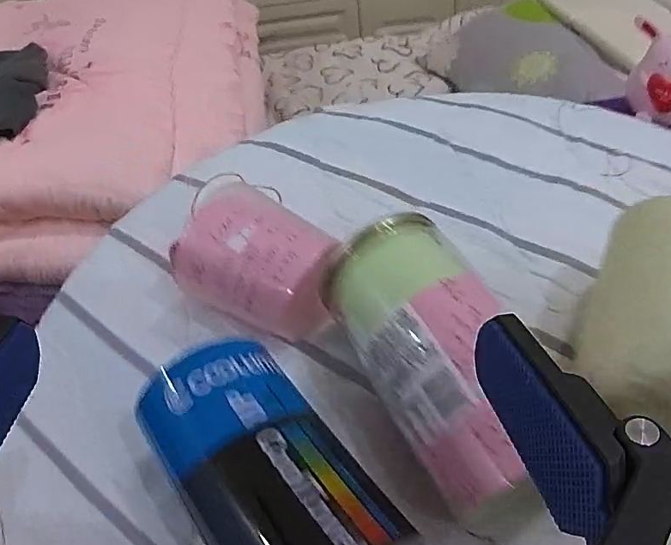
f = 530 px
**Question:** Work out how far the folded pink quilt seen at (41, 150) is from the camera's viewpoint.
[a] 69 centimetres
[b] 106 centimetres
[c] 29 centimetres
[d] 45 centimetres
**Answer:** a

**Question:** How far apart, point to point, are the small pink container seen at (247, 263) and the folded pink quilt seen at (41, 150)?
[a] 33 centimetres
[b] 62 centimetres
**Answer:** b

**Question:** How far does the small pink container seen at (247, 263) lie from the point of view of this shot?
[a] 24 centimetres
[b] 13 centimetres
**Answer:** a

